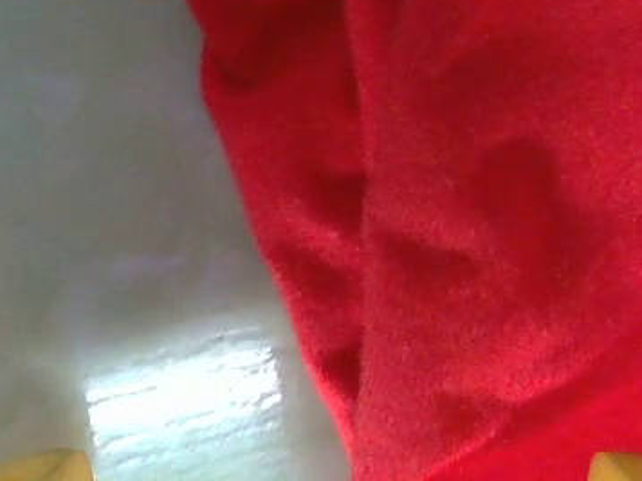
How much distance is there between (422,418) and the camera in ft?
0.292

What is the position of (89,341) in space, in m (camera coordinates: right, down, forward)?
(-0.030, 0.013, 0.094)

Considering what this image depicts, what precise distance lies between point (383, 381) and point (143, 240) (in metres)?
0.035

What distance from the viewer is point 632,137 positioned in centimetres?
8.2

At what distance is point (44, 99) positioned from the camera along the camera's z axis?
0.269 feet

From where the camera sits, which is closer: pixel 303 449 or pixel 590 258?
pixel 590 258

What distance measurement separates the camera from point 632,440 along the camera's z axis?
4.14 inches

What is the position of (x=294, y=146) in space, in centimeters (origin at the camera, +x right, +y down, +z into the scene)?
(-0.3, -1.1, 8.6)

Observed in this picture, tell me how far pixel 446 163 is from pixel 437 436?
1.40 inches

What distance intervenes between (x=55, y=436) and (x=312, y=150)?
53 mm

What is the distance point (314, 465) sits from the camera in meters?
0.112

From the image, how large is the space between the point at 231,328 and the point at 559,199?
0.047 metres

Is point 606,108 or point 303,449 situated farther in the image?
point 303,449

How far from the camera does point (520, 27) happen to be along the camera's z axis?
74mm

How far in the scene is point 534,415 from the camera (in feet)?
0.311

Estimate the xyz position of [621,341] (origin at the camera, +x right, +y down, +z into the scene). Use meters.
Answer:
(0.040, 0.013, 0.094)

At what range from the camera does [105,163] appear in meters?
0.087

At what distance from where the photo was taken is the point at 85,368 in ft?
0.312

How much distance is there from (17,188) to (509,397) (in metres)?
0.065

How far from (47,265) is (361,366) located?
0.041 meters
